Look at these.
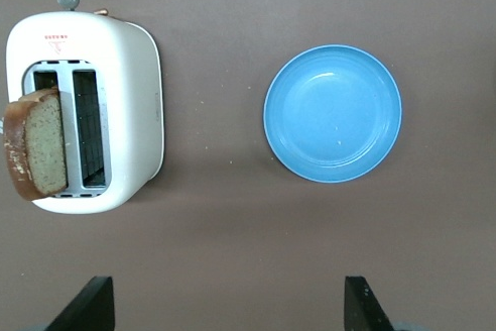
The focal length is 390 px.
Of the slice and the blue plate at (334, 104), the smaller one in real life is the slice.
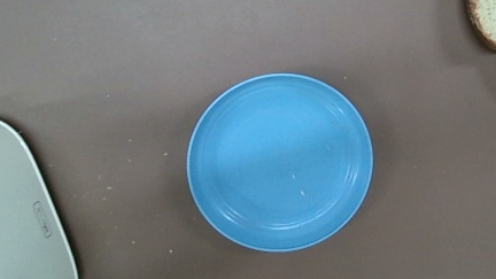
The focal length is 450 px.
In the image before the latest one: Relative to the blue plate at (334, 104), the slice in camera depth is closer.
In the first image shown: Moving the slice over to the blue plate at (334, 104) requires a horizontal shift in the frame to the right.
